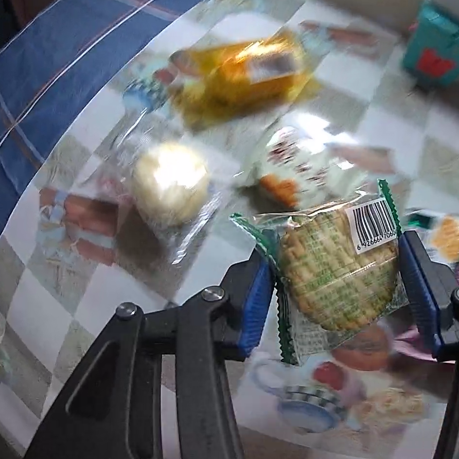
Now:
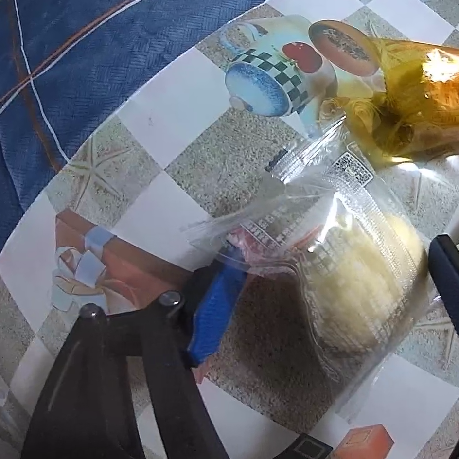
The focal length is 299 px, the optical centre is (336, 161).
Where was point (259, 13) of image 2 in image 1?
[141, 55]
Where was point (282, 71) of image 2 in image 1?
[151, 87]
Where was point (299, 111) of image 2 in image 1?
[161, 107]
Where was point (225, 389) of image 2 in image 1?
[124, 268]
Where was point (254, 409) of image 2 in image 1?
[139, 282]
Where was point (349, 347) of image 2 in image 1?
[165, 211]
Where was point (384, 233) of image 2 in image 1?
[182, 150]
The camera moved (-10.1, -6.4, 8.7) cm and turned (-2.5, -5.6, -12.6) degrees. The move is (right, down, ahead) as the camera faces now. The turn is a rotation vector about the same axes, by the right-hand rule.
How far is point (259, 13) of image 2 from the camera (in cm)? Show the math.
Same point in image 1: (141, 55)
Lens distortion: too large to triangulate
Depth ≈ 18.0 cm
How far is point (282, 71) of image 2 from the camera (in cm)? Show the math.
Same point in image 1: (151, 87)
Lens distortion: too large to triangulate
Depth ≈ 16.6 cm
